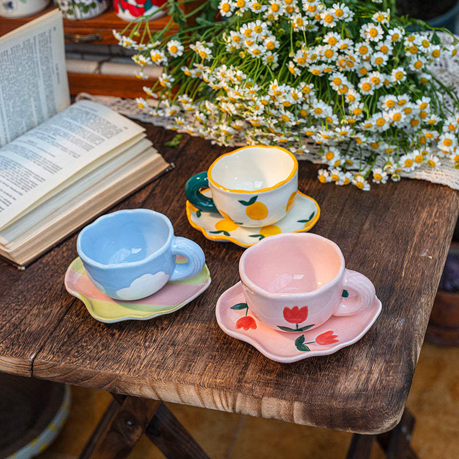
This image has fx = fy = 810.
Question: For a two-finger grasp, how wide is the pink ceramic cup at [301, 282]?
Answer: About 13.1 centimeters

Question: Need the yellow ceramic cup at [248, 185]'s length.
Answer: About 12.5 centimeters

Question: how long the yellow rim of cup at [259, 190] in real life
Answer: About 9.5 centimeters

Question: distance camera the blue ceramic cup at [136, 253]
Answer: About 87.4 centimeters

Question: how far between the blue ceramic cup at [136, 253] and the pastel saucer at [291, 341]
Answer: About 20.8 centimeters

